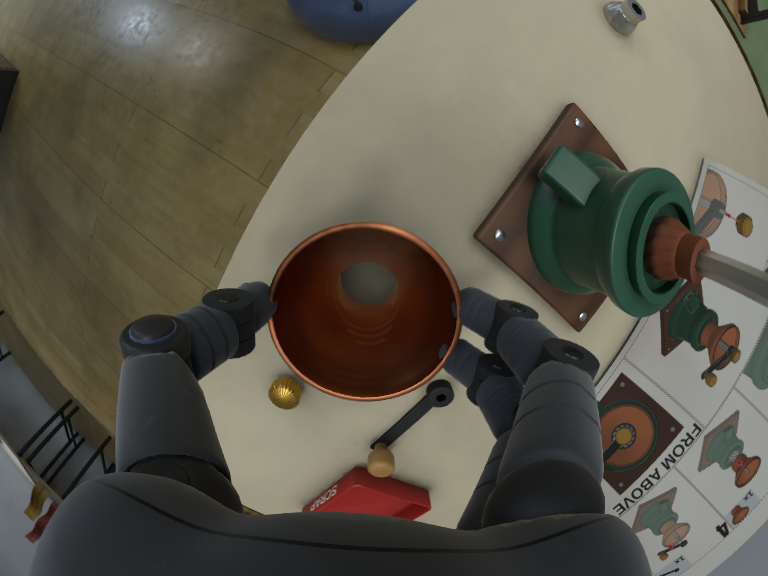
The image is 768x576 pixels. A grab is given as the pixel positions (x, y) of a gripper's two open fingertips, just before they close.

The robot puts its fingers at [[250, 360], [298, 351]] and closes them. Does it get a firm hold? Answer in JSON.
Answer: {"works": false, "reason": "misses"}

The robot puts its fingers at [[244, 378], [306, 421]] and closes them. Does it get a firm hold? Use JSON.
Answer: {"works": false, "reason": "slips"}

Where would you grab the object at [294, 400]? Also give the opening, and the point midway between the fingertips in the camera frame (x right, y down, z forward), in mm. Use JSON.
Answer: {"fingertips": [[262, 376], [313, 399]], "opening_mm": 50, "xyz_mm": [-86, 89, 244]}

